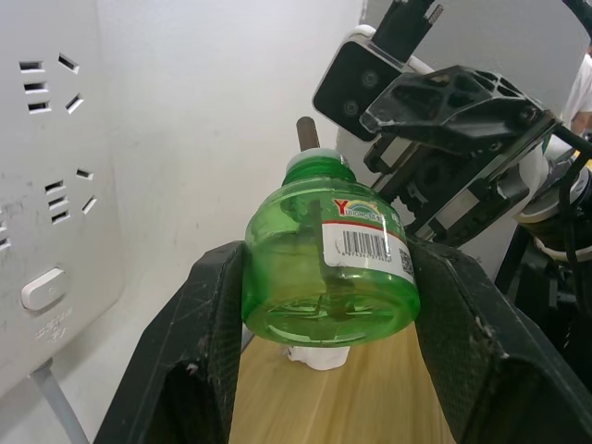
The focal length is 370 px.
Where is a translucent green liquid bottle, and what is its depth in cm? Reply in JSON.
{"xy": [327, 277], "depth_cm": 7.6}
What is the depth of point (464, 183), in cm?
13.4
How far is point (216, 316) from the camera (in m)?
0.065
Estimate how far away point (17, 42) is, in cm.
11.4
